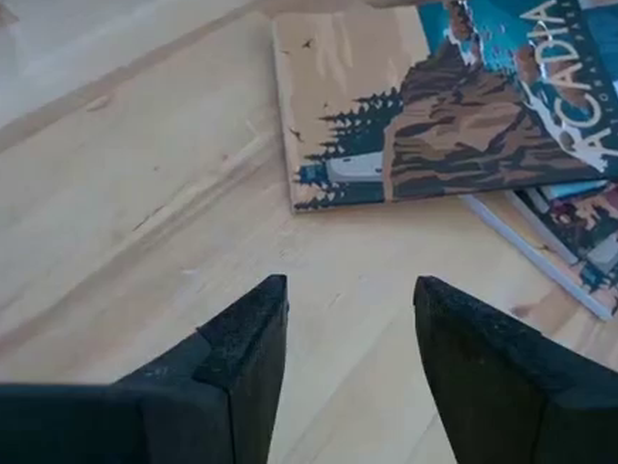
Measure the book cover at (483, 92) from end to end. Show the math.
Real size ≈ 21.4 cm
Edges: (282, 114), (607, 80)
Size in the image = √((607 - 282)² + (114 - 80)²) = 327 px
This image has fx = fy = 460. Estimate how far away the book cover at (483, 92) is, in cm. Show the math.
Depth = focal length × real size / size in the image = 460 × 21.4 / 327 = 30.1 cm
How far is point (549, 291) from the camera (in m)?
0.269
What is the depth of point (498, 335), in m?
0.071
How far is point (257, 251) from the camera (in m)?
0.251
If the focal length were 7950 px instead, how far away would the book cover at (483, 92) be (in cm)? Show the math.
Depth = focal length × real size / size in the image = 7950 × 21.4 / 327 = 520.3 cm
